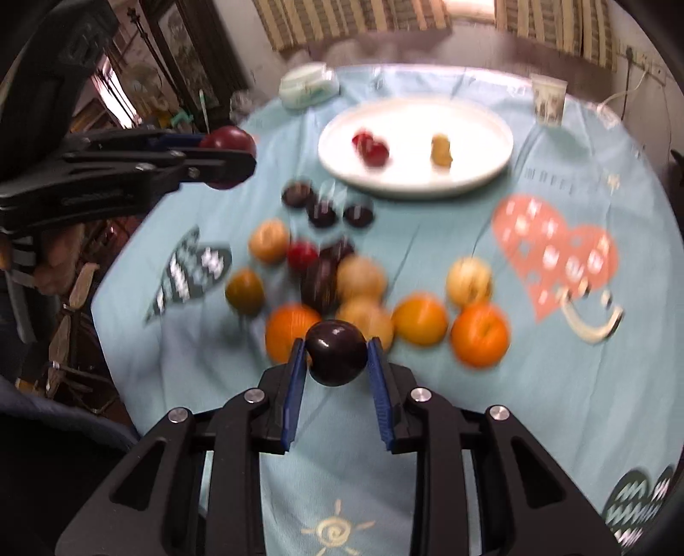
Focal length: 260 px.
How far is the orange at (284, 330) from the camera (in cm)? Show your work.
Real size ≈ 4.5 cm
Opposite edges: (267, 352), (304, 306)
Apparent size = √((304 - 267)² + (352 - 306)²) = 59 px
Depth = focal length × real size / apparent size = 260 × 4.5 / 59 = 19.8 cm
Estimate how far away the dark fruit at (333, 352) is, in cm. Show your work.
Real size ≈ 2.6 cm
Opposite edges: (310, 357), (367, 346)
Apparent size = √((367 - 310)² + (357 - 346)²) = 58 px
Depth = focal length × real size / apparent size = 260 × 2.6 / 58 = 11.7 cm
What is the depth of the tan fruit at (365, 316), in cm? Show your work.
Real size ≈ 4.2 cm
Opposite edges: (346, 302), (393, 336)
Apparent size = √((393 - 346)² + (336 - 302)²) = 58 px
Depth = focal length × real size / apparent size = 260 × 4.2 / 58 = 18.8 cm
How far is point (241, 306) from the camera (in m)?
0.229
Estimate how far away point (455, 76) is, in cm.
42.1
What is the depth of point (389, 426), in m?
0.069
